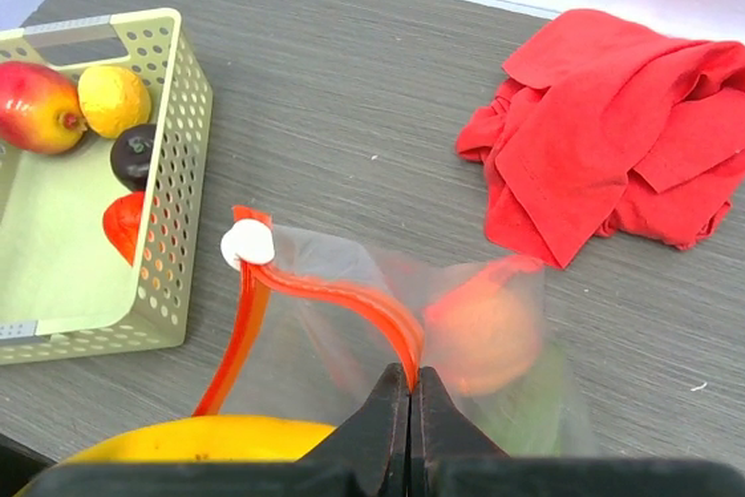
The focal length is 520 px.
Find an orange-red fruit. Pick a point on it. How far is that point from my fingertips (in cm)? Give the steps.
Where the fingertips would meet: at (410, 377), depth ≈ 14.9 cm
Orange-red fruit: at (43, 121), depth ≈ 45.0 cm
Forward = object depth - fingertip depth = 45.0 - 14.9 = 30.1 cm
Right of the fingertips ≈ -32.5 cm
Down from the fingertips ≈ -18.6 cm
Total distance = sqrt(forward^2 + right^2 + down^2) = sqrt(30.1^2 + (-32.5)^2 + (-18.6)^2) = 48.0 cm
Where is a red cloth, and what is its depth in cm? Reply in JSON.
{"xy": [627, 128], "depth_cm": 34.3}
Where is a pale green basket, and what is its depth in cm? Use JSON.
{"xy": [75, 300], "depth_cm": 43.3}
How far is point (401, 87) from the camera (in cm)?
49.1
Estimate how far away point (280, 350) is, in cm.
39.4
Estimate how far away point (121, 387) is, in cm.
40.0
